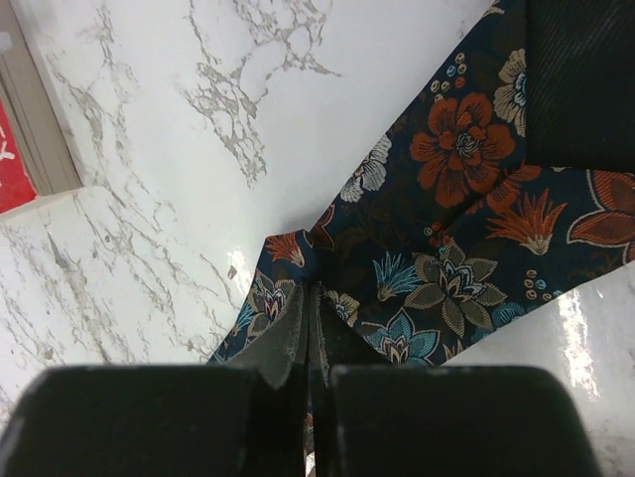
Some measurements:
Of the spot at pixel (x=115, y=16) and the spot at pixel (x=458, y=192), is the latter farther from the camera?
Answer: no
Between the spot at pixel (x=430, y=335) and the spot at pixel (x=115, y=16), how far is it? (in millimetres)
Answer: 185 millimetres
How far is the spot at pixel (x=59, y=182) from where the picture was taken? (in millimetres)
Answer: 193 millimetres
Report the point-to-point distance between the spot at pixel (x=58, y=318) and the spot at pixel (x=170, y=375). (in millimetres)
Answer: 267 millimetres
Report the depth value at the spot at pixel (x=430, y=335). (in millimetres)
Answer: 140 millimetres
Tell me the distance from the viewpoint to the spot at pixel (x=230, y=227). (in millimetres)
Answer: 172 millimetres
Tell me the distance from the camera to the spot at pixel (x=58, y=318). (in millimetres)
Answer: 249 millimetres
